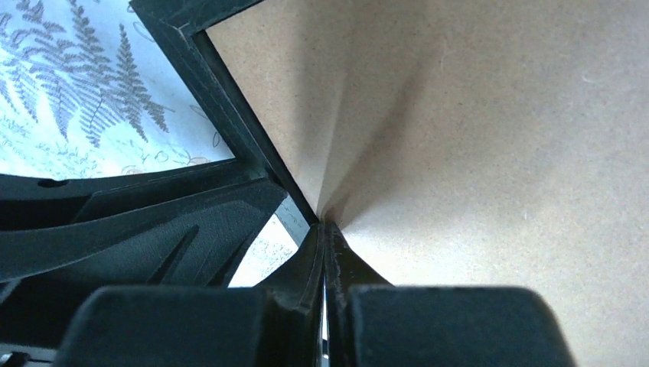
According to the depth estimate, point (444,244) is 5.5 inches from the camera.
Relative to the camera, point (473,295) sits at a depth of 1.3 inches.
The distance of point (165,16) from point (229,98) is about 1.2 inches.
